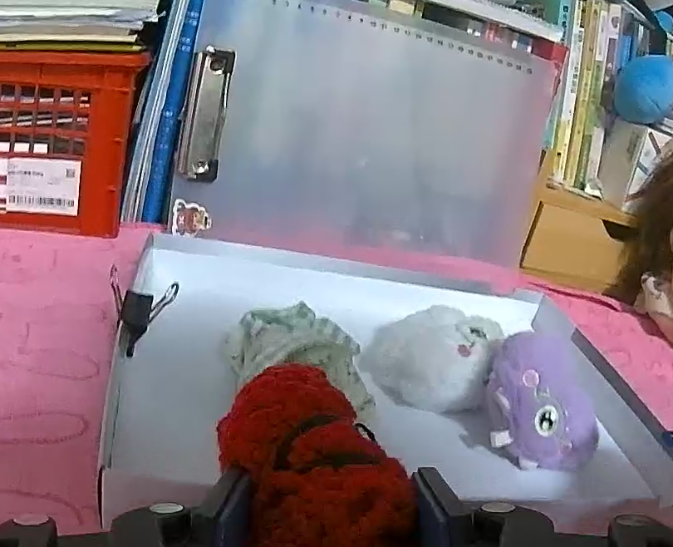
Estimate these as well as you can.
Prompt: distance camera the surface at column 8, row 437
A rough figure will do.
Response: 9 inches

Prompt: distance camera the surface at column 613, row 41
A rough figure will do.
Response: 23 inches

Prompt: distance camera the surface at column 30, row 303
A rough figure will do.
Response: 13 inches

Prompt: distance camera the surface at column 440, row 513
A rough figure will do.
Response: 4 inches

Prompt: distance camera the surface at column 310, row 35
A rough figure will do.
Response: 18 inches

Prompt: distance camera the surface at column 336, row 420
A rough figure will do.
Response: 6 inches

